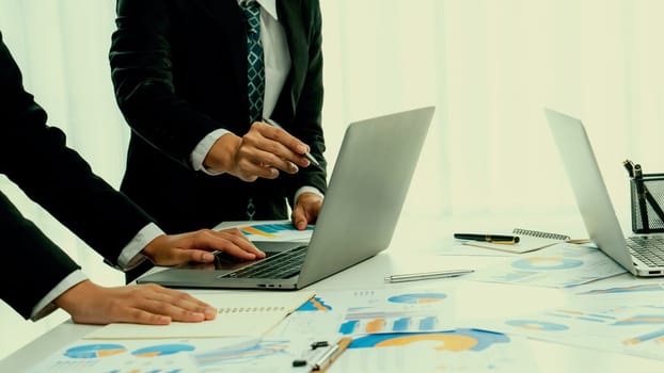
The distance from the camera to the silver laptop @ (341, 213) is 62.0 in.
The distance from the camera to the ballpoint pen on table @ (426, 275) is 62.9 in.
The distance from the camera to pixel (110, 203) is 65.9 in.
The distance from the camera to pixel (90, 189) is 65.5 in.
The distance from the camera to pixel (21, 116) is 64.2 in.
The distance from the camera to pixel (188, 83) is 78.4 in.
